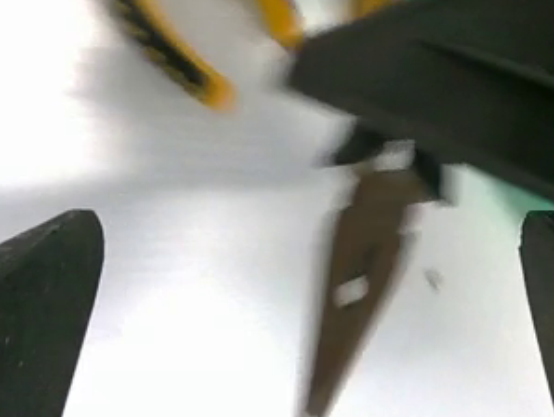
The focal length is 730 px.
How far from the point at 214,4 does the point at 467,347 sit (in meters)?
0.201

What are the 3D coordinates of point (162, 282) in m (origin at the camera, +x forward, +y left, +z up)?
(0.272, 0.041, -0.026)

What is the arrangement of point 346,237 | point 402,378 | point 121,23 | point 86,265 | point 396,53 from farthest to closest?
point 402,378
point 121,23
point 346,237
point 396,53
point 86,265

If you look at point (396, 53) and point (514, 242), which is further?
point (514, 242)

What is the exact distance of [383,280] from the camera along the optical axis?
19.8cm

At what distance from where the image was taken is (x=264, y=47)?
27.7 centimetres

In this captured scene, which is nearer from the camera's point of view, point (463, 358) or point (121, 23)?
point (121, 23)

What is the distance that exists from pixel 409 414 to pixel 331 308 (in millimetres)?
161

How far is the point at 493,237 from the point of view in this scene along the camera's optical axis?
348 mm

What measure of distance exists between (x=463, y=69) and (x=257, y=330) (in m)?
0.160

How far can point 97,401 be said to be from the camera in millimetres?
267

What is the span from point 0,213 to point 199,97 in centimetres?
7.6

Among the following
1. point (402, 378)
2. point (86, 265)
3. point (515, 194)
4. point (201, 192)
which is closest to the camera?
point (86, 265)

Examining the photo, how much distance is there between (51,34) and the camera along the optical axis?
241 millimetres

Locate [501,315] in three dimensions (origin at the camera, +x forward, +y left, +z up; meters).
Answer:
(0.358, -0.111, -0.053)

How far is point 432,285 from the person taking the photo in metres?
0.334

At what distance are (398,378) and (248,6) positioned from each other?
6.98 inches

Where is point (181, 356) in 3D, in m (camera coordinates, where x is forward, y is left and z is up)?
(0.280, 0.035, -0.055)

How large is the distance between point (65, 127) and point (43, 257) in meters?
0.130

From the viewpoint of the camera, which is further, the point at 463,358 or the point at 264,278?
the point at 463,358

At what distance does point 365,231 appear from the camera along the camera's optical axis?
0.196 meters

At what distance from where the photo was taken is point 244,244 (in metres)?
0.285

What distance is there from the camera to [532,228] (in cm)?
14.0
